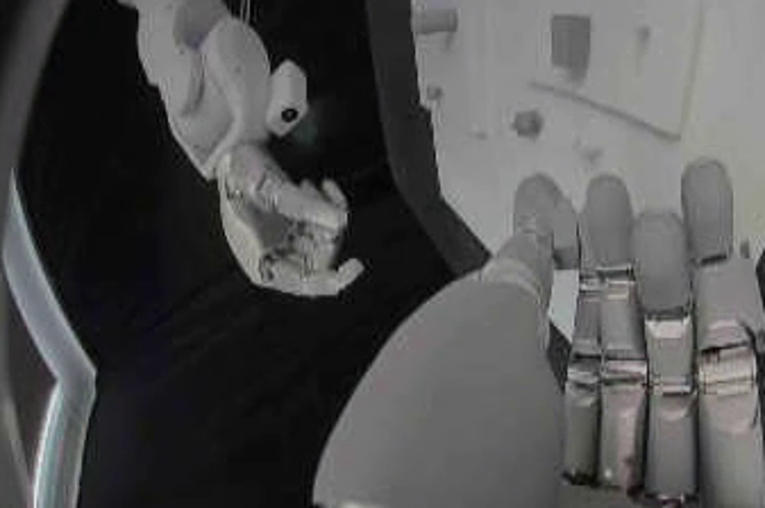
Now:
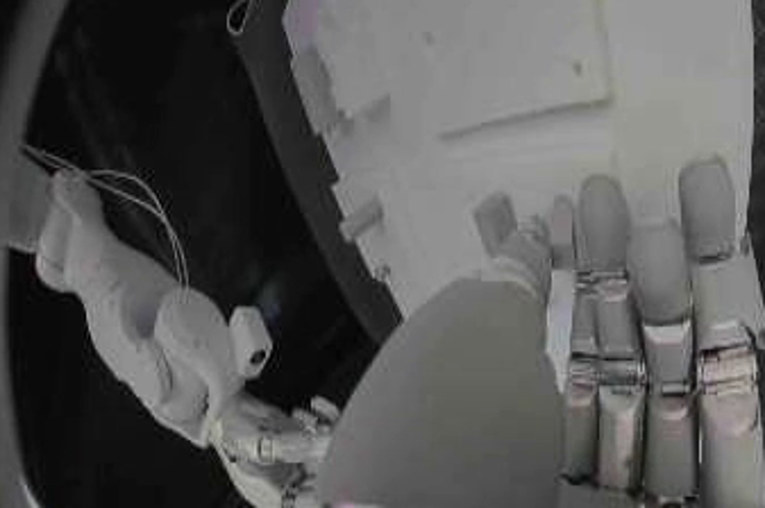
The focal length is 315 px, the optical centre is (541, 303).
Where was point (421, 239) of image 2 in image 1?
[484, 62]
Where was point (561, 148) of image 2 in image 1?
out of view
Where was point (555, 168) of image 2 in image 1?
[642, 5]
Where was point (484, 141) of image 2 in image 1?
out of view
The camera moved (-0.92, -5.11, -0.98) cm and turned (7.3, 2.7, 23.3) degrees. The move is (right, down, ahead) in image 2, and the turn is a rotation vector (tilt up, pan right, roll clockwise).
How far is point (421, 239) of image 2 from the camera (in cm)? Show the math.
Match in image 1: (484, 62)
Lens distortion: too large to triangulate
Estimated depth ≈ 24.2 cm
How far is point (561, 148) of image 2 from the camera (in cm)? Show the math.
Match in image 1: out of view, so can't triangulate
Estimated depth ≈ 12.9 cm
